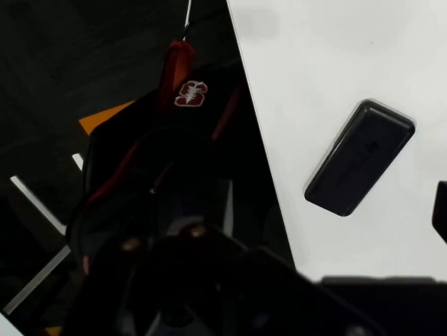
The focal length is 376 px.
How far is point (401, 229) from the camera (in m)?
0.63
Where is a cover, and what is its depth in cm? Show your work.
Pixel: (353, 166)
Edges: (333, 143), (382, 175)
Apparent span = sqrt((382 - 333)^2 + (175 - 143)^2) = 59 px
Actual span ≈ 8.9 cm
Distance = focal length * actual span / apparent span = 376 * 8.9 / 59 = 56.7 cm
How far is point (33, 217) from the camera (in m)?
1.88
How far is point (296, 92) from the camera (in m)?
0.54
